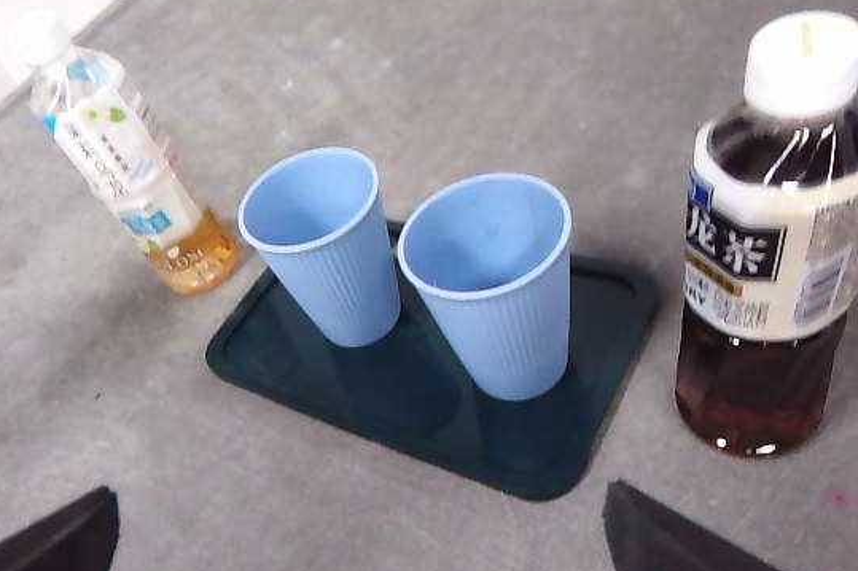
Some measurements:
In gripper-forward terms, how far away is the tray at (400, 392) from the tips? Tell me briefly. 288 mm from the fingertips.
Determine, in the wrist camera frame, whether the TCP must shift up or down to point straight at the dark bottle at (771, 225). Tell me briefly. Up.
Does the ray from the fingers go within 40 mm of the cup at (484, 256)? True or false? False
Is the robot's tool lined up with the tray at (400, 392), allowing 50 mm of error? True or false? False
In order to align with the dark bottle at (771, 225), should the arm translate left or right? Tell me briefly. Hmm, right.
